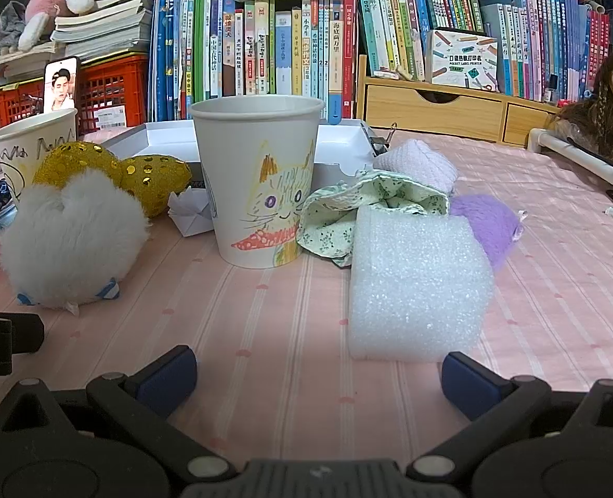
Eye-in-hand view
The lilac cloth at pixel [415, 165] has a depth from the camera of 22cm.
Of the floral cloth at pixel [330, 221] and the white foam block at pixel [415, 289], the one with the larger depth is the floral cloth.
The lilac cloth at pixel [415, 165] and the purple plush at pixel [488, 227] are 6cm apart.
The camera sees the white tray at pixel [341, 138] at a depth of 49cm.
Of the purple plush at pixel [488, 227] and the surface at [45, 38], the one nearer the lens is the purple plush at pixel [488, 227].
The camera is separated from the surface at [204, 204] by 24cm.
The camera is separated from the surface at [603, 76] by 39cm.
